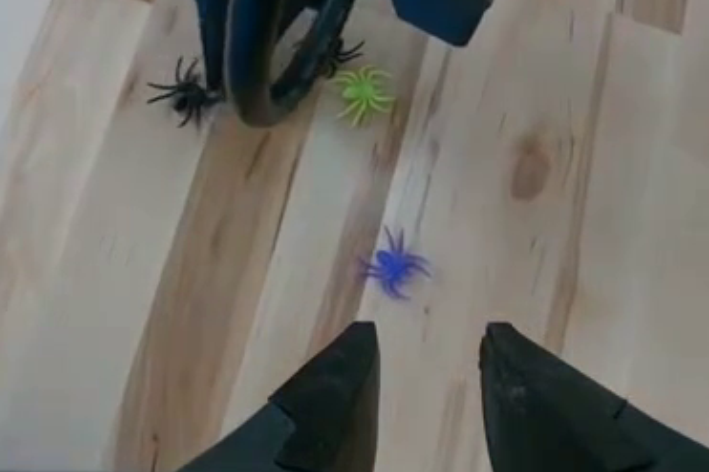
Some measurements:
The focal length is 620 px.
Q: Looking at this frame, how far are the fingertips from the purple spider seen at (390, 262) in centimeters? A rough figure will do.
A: 18 centimetres.
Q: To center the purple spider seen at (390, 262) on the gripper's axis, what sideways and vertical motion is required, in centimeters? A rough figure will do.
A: 1 centimetre to the left, 5 centimetres down.
